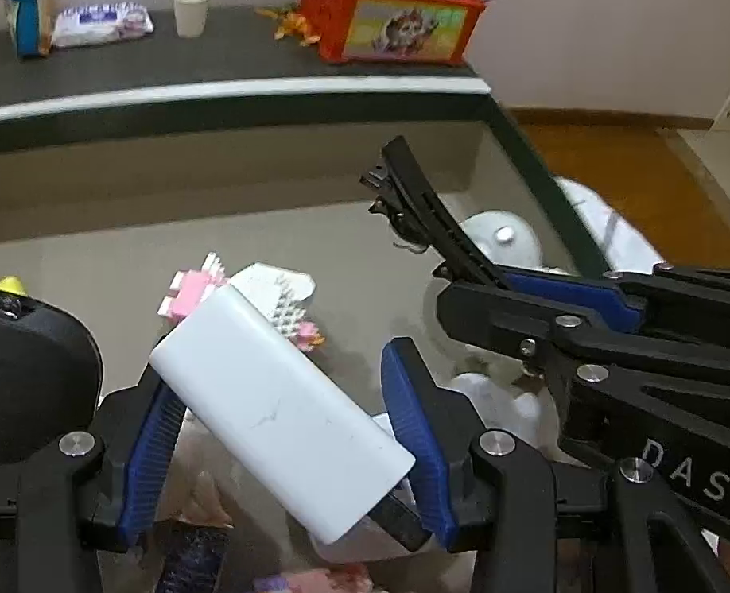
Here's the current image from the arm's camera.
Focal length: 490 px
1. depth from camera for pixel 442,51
91.4 centimetres
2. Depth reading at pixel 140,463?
7.5 centimetres
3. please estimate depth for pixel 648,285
14.2 centimetres
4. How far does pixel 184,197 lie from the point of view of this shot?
20.8 centimetres
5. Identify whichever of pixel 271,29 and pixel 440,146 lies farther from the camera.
pixel 271,29
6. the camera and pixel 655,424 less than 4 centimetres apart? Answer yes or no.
no
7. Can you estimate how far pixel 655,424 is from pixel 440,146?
19.9 centimetres
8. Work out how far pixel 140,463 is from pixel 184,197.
15.8 centimetres
